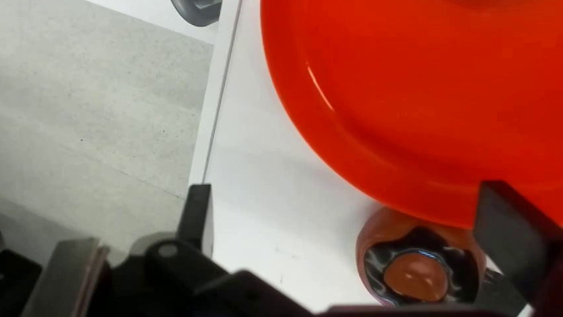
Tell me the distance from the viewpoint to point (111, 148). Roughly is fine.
137 cm
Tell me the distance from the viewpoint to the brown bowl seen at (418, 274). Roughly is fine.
23 cm
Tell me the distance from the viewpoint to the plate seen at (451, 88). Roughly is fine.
22 cm
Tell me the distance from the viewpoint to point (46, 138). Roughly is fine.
144 cm
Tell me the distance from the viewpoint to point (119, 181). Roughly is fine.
142 cm
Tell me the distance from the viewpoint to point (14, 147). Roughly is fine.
151 cm
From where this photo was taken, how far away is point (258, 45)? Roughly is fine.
25 cm
